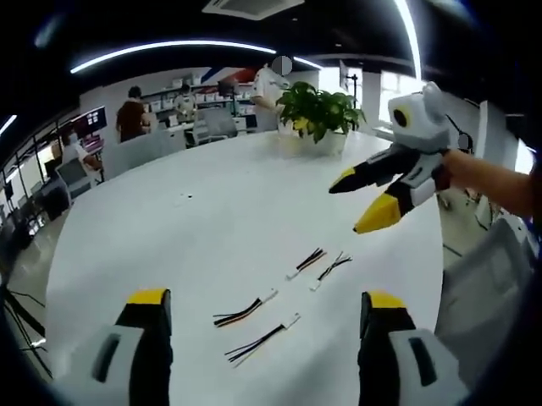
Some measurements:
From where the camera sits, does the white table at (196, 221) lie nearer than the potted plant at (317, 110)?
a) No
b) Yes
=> b)
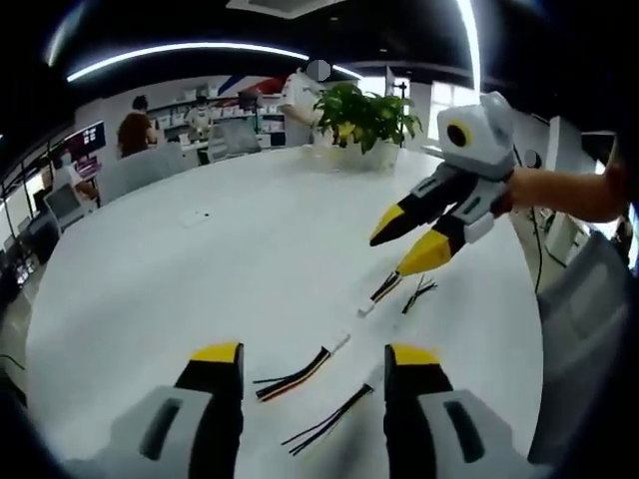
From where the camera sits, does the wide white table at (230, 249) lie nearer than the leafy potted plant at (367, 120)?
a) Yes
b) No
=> a)
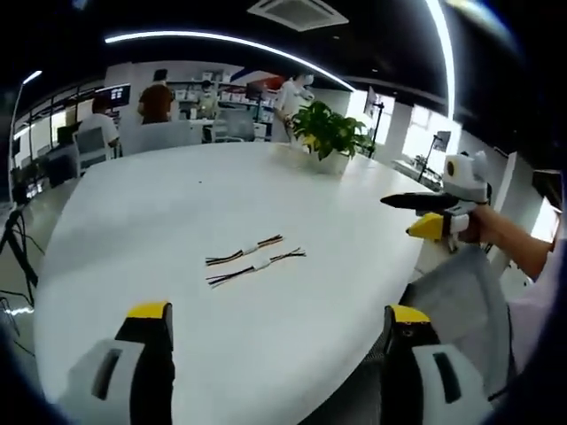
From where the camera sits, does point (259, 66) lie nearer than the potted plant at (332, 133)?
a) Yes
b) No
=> b)
